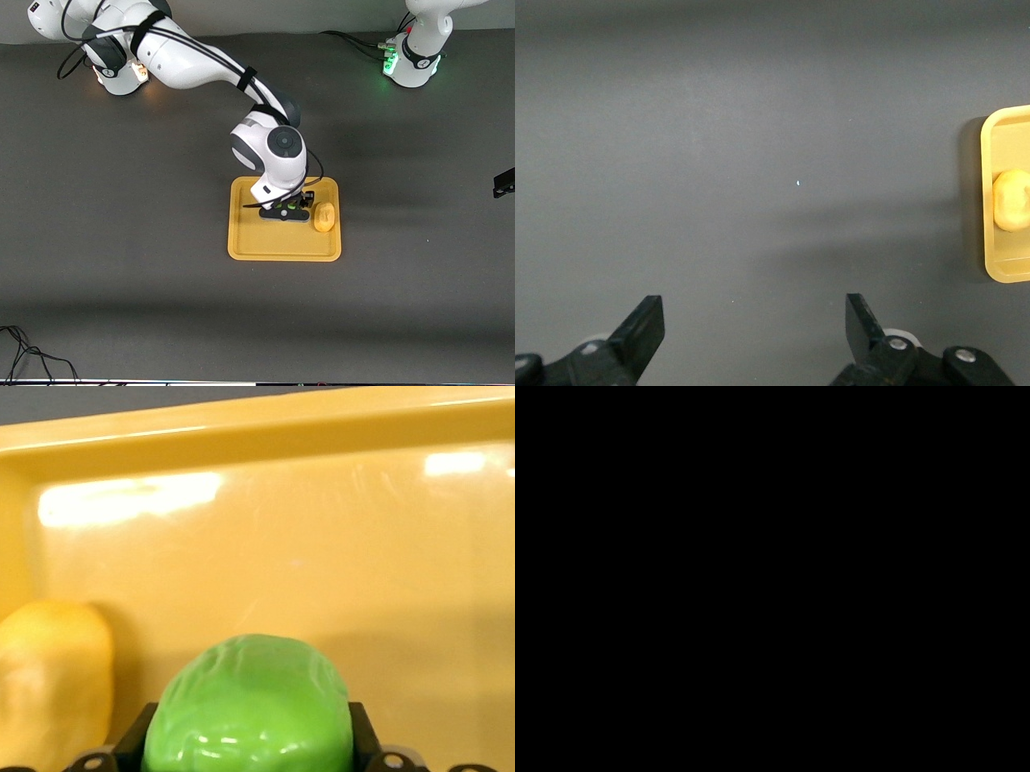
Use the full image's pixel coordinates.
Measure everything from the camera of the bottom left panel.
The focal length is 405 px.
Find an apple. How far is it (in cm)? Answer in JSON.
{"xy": [245, 733], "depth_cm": 12.2}
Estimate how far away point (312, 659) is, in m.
0.16
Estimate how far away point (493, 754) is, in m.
0.23
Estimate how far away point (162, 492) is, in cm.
23.0
